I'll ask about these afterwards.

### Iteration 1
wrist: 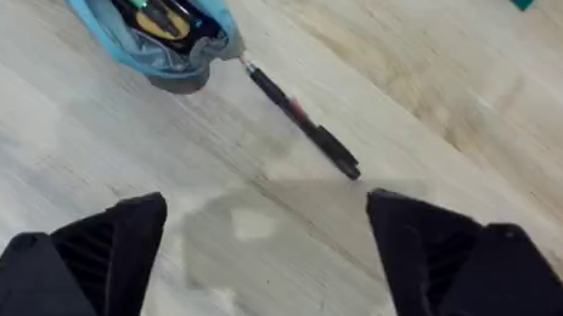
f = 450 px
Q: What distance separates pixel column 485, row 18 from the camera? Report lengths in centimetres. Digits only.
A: 40.5
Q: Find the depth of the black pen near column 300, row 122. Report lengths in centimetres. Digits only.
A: 38.6
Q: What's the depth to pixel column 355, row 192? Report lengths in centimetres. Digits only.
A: 39.0

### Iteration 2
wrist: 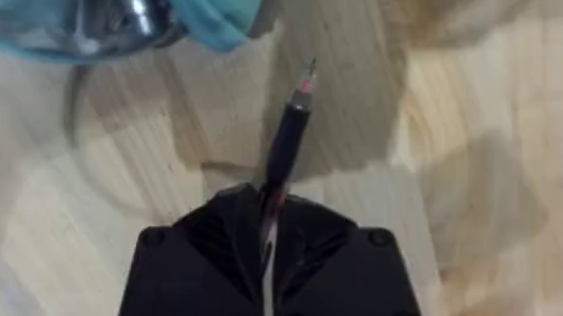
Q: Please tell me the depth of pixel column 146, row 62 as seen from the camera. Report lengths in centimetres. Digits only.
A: 19.7
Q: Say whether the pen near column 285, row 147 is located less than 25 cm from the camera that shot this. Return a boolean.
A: true
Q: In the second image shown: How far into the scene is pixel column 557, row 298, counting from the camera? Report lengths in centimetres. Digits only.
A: 25.1
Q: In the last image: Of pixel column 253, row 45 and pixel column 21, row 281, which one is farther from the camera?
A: pixel column 21, row 281

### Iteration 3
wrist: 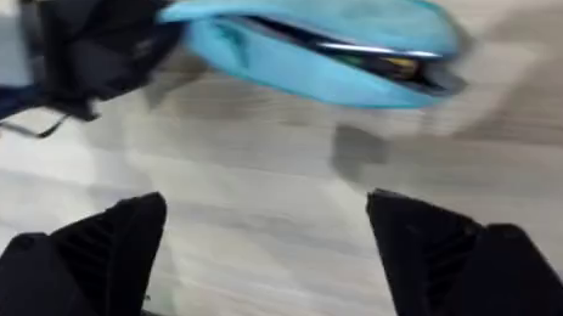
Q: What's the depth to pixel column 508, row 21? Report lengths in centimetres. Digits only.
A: 32.9
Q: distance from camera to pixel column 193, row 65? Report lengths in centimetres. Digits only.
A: 44.2
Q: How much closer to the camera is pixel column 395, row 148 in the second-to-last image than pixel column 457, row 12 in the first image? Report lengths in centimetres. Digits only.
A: 18.9

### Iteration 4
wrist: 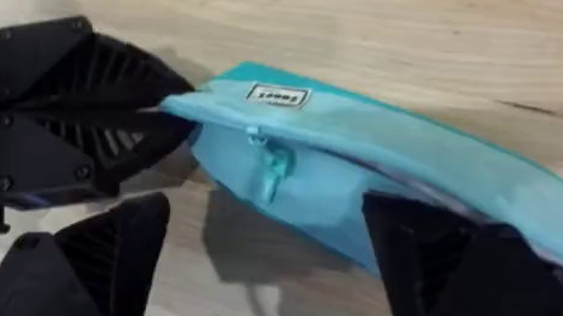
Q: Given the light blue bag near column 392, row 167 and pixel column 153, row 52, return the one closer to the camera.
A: light blue bag near column 392, row 167
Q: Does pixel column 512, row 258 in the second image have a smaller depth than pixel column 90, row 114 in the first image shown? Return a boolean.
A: true
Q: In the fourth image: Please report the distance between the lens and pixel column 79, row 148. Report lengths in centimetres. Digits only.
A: 20.1
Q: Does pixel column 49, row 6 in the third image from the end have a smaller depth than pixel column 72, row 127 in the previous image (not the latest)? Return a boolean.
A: true
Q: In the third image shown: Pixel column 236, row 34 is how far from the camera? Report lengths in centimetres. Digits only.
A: 34.7
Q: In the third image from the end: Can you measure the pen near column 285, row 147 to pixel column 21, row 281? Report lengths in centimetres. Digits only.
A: 17.9
